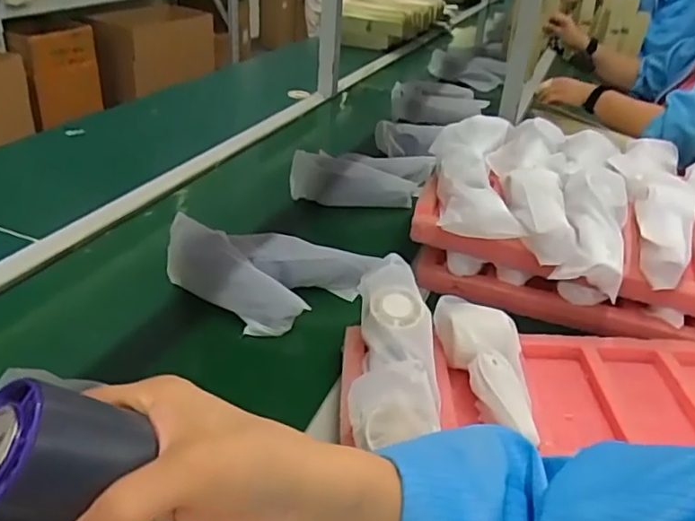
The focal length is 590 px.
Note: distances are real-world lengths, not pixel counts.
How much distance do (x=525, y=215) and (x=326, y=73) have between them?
112.1 cm

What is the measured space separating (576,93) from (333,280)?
2.811 ft

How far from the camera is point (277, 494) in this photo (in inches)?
10.45

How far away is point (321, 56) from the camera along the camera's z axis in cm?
165.6

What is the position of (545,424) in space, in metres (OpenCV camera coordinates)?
(0.181, 0.150, 0.539)

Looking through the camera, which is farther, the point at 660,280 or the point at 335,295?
the point at 335,295

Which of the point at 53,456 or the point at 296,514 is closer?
the point at 53,456

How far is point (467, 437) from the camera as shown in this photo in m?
0.40

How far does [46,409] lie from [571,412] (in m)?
0.47

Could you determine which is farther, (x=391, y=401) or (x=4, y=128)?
(x=4, y=128)

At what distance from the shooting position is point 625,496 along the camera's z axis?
280 mm

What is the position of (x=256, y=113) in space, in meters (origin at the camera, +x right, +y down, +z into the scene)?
(-0.205, -0.333, 1.345)

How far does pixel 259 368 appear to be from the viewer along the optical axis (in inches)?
25.32

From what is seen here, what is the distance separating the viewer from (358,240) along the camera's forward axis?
964mm

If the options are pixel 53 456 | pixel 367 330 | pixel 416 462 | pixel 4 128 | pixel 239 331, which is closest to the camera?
pixel 53 456

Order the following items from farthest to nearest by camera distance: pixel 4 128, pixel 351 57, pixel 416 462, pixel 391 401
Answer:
pixel 4 128
pixel 351 57
pixel 391 401
pixel 416 462

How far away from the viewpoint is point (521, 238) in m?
0.65

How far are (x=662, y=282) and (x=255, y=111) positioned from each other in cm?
96.3

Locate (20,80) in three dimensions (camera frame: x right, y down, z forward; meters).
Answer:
(-1.202, -0.665, 2.215)

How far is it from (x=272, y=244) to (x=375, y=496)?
0.44 metres

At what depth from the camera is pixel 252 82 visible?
1350mm

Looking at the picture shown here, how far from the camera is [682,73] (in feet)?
4.33

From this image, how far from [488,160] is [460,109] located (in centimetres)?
53.2
